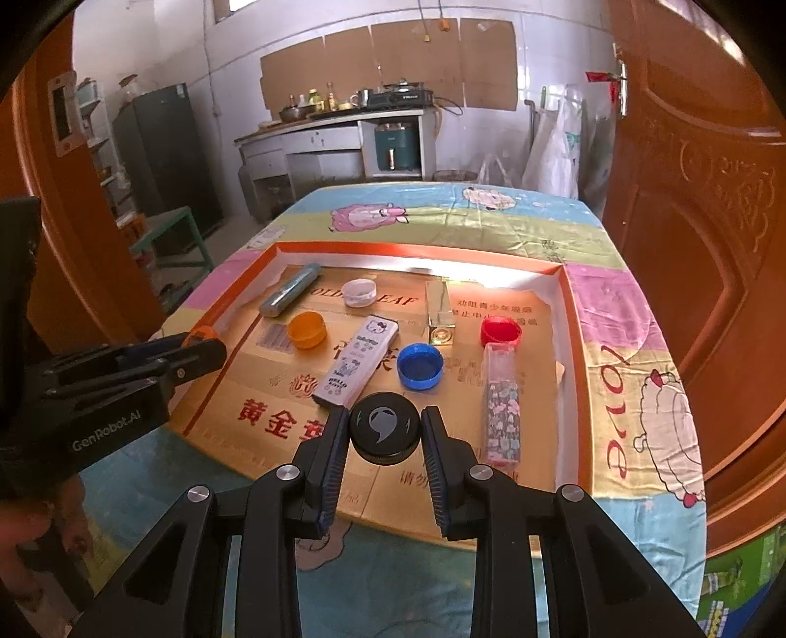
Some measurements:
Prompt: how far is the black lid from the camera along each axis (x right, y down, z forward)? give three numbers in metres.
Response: -0.002, 0.034, 0.117

